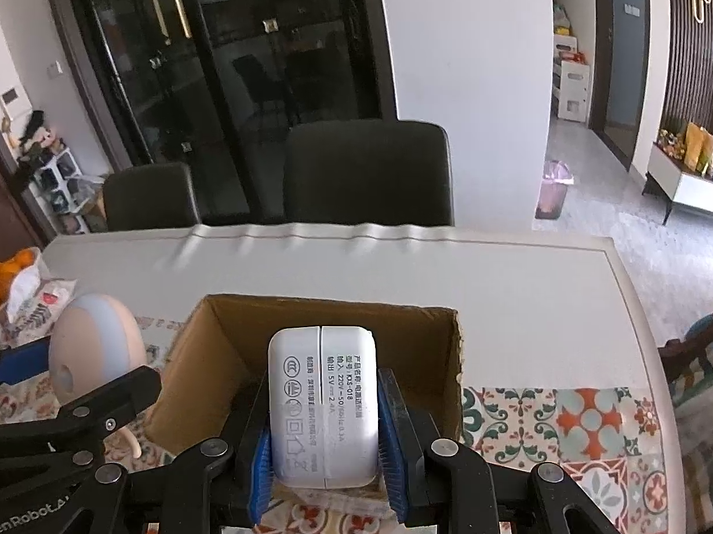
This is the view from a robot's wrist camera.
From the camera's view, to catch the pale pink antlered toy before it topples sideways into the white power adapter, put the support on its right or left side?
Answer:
Right.
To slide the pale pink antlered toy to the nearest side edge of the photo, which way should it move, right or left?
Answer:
Left.
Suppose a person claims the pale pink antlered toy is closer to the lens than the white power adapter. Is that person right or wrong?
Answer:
Wrong.
